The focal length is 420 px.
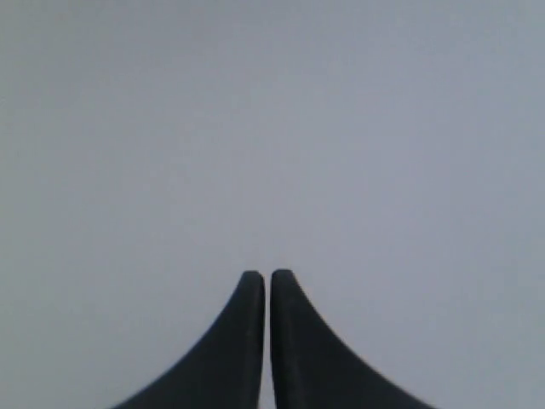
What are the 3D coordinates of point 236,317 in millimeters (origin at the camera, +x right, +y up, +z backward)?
(-7, -27, -88)

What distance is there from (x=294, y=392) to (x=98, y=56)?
332 millimetres

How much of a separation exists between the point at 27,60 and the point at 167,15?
116 mm

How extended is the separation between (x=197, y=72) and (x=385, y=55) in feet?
0.480

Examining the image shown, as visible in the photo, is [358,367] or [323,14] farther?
[323,14]

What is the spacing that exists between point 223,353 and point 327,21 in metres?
0.302

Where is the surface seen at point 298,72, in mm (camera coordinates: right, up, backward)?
(21, 89, -326)

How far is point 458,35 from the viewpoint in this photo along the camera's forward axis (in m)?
0.323

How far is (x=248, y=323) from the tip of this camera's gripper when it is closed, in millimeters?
34

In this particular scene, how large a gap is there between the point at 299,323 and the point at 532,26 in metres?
0.340

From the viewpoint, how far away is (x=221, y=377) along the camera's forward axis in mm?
67

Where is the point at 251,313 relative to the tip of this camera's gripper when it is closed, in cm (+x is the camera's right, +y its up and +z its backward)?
(-0.4, 0.5, 3.0)

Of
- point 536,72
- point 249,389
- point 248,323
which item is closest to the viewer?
point 249,389

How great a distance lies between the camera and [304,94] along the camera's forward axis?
0.325 meters

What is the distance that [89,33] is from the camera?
0.334 metres

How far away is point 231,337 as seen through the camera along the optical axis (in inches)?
3.17

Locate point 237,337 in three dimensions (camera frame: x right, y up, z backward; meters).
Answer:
(-0.007, -0.029, -0.080)

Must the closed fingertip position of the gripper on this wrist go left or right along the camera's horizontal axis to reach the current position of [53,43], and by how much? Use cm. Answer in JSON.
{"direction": "left", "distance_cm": 17.2}

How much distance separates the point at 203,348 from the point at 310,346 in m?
0.019

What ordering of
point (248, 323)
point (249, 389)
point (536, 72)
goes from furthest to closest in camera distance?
point (536, 72) > point (248, 323) > point (249, 389)

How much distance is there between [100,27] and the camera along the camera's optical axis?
334mm

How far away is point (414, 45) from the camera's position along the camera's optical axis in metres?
0.324

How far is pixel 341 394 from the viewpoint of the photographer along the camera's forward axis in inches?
2.42

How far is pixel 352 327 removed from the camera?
31.4 centimetres

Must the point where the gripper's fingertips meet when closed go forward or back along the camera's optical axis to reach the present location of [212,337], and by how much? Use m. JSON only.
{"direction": "back", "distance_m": 0.039}

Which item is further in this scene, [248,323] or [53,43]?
[53,43]
